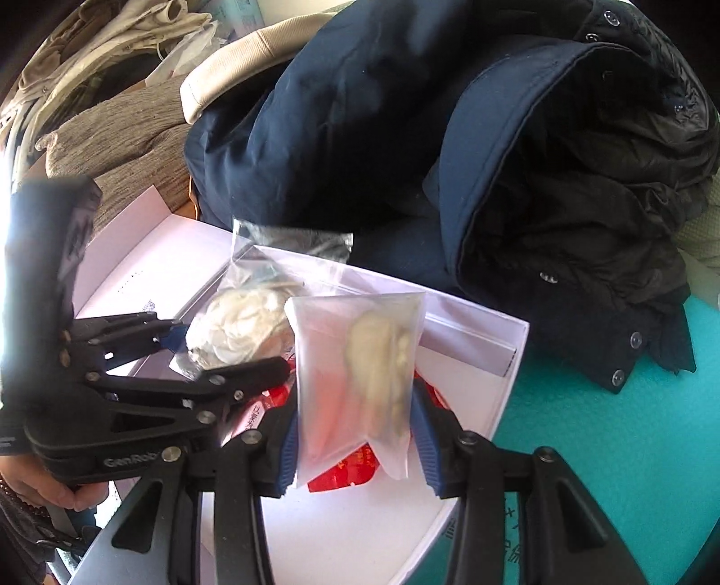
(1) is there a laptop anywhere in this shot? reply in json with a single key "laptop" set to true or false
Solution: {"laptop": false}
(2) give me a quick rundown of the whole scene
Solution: a gripper is holding a small frosted pouch over an open pale box, with a second gripper held by a hand coming in from the left. there's a clear packet with something white and ruffled in it, plus some red packaging. a dark navy jacket is bunched up behind the box, and a teal surface shows on the right.
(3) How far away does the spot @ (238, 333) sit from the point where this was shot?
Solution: 0.15 m
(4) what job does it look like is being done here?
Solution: small packaged items seem to be getting moved into or out of an open box with grippers.
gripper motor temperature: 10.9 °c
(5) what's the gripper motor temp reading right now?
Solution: the gripper motor temperature reads 10.9 °c.
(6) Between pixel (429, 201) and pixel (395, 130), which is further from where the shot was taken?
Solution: pixel (429, 201)
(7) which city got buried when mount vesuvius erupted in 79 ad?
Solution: pompeii was buried by the eruption, along with nearby towns like herculaneum.
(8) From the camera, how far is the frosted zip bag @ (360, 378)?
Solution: 0.11 m
